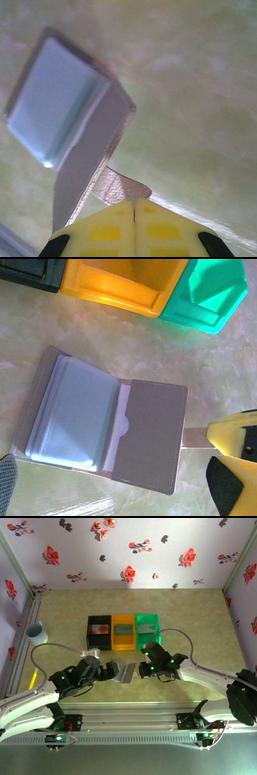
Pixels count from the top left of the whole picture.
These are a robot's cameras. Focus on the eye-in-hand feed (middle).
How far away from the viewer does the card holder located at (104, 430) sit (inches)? 8.1
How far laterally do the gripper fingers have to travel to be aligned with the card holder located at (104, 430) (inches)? left: 0.3
